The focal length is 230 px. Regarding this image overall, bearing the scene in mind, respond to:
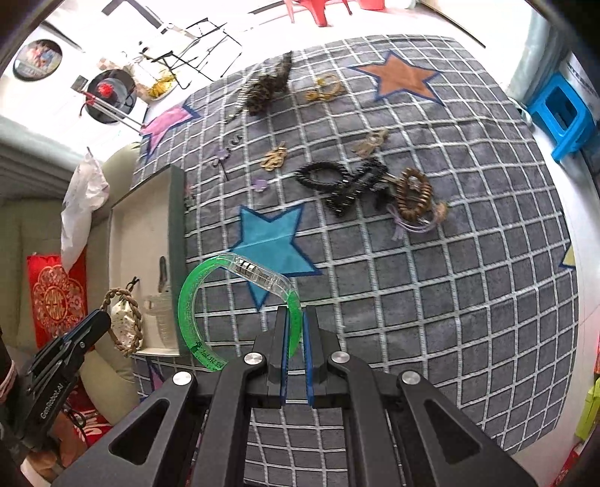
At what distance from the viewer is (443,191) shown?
0.711 ft

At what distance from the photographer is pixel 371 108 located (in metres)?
0.259

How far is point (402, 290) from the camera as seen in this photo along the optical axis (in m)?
0.220

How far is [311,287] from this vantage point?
0.250 m

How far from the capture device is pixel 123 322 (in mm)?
306

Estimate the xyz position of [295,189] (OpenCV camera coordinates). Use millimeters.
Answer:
(2, -81, 274)

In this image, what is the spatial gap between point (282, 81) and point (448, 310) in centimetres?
37.4

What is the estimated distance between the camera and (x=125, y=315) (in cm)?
30.9

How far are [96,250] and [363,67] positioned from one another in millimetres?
898

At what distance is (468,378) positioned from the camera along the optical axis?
0.176 m

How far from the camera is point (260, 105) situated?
294 millimetres

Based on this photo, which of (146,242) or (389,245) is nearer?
(389,245)

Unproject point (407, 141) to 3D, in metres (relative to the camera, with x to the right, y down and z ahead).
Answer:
(0.141, -0.143, 0.237)

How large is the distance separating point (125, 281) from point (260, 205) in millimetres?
315

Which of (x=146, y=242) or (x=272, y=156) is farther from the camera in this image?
(x=146, y=242)

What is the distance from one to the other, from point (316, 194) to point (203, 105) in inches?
13.28

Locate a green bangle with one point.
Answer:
(191, 299)
